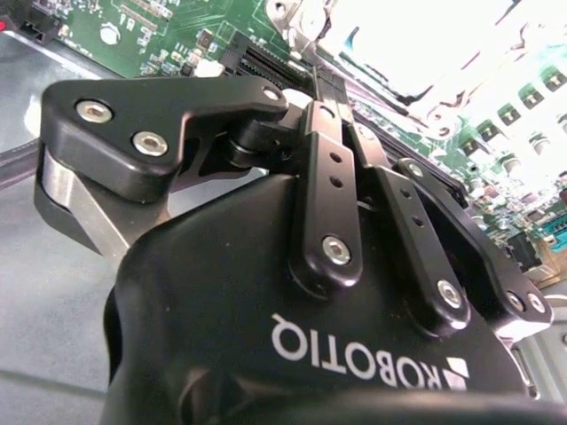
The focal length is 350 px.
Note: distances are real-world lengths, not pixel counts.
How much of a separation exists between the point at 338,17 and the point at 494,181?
0.118 m

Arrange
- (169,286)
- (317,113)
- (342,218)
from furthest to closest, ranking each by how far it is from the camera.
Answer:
(317,113)
(342,218)
(169,286)

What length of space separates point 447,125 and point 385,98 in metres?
0.032

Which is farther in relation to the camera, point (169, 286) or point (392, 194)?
point (392, 194)

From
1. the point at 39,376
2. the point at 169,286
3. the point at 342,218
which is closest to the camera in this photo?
the point at 169,286

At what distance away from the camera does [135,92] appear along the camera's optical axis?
95 mm

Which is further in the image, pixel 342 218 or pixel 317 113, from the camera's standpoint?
pixel 317 113

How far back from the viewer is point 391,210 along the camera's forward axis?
10.2 centimetres

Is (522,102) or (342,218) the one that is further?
(522,102)

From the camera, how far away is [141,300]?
62 mm

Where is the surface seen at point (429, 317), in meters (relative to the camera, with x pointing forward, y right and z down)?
(0.080, 0.033, 0.024)

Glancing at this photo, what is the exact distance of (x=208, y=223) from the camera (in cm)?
7.9

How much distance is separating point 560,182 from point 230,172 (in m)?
0.168

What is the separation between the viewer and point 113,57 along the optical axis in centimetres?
13.5

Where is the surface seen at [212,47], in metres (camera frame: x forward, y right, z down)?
(0.133, -0.027, -0.063)

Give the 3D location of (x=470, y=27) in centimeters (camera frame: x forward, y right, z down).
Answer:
(12.4, 6.7, -6.7)

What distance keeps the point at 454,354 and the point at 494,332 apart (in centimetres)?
2.0

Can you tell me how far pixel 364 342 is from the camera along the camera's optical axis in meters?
0.073

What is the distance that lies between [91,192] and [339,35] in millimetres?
99

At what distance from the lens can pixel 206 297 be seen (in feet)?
0.215

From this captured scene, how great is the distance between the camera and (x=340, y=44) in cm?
12.9

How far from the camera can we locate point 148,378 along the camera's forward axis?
0.181ft

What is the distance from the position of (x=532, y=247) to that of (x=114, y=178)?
22.0 centimetres
